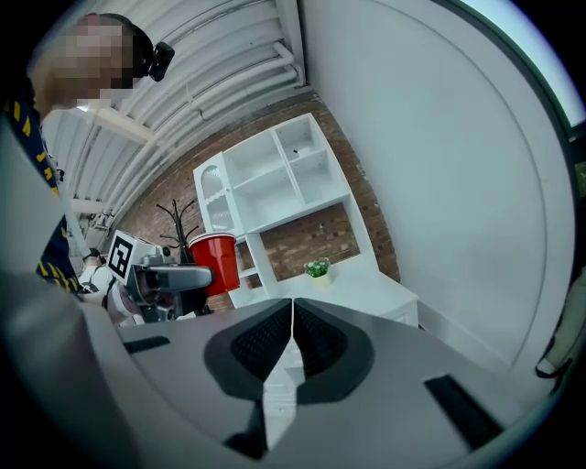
camera range to the surface at [191, 209]:
51.6 in
estimated depth of the cup seen at [212, 261]:
6.5 in
the surface at [398, 312] camera distance:
15.8 in
estimated depth of the surface at [230, 292]:
35.0 in
depth to the surface at [369, 174]:
40.6 in
sensor-to-surface at [377, 190] distance:
39.4 in
